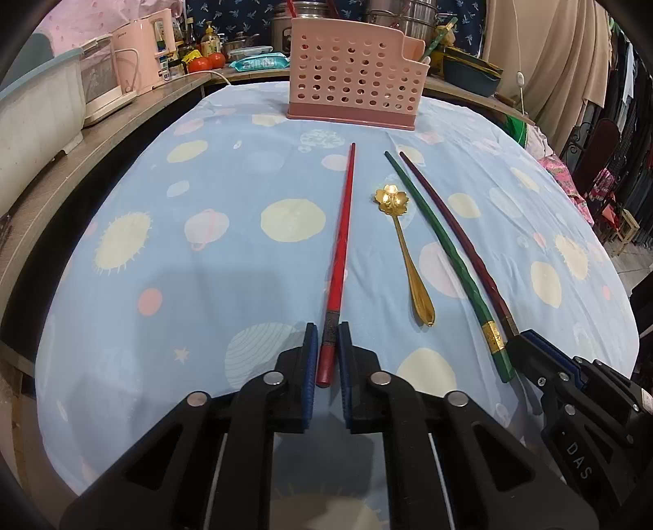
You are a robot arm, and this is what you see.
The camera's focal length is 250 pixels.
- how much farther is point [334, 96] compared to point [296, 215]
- I'd say 3.7 inches.
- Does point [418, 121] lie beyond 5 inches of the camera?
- yes
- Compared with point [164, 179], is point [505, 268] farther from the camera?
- no
